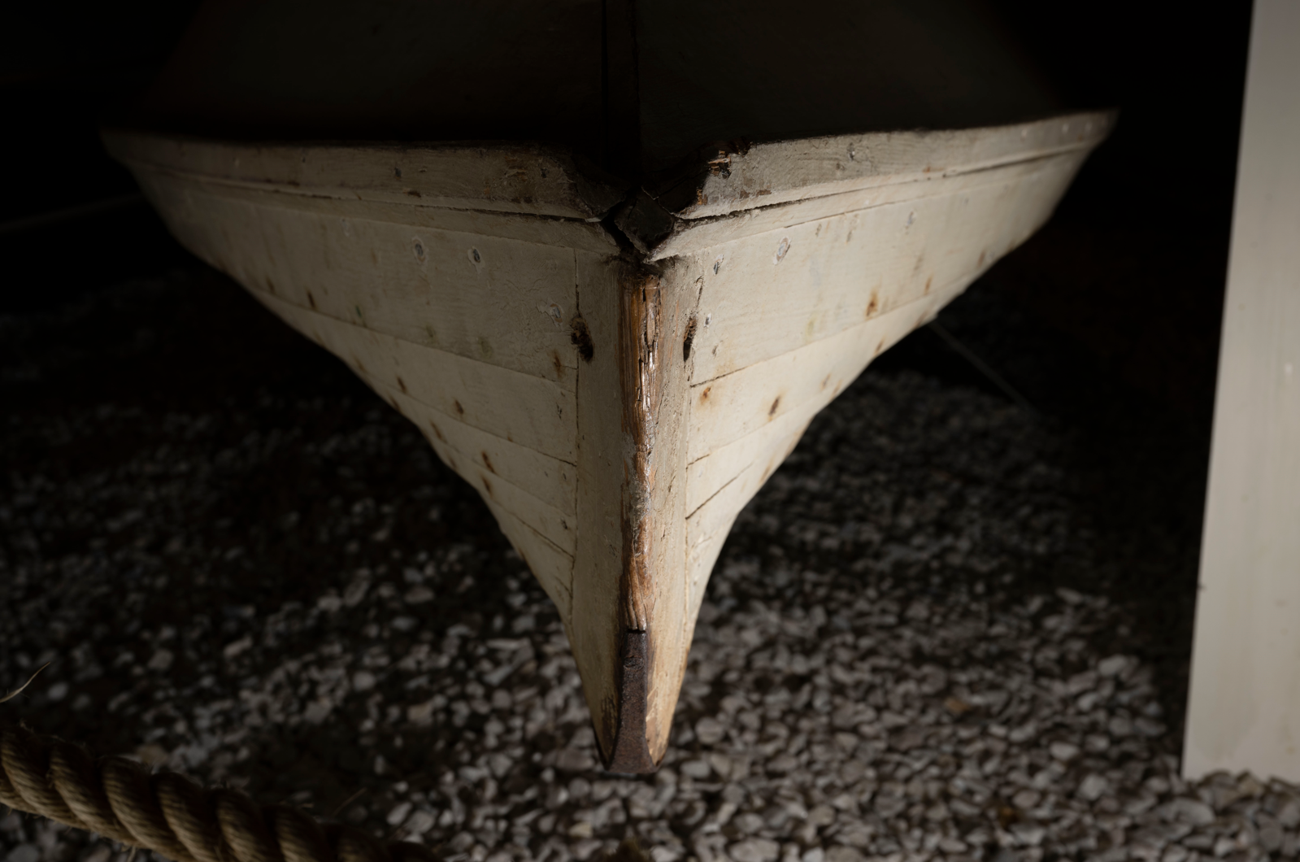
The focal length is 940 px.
Question: How far does the wooden hull plank @ 385,173 lie from the point of view of this shot? In feet, please.
Answer: The camera is separated from the wooden hull plank @ 385,173 by 4.0 feet.

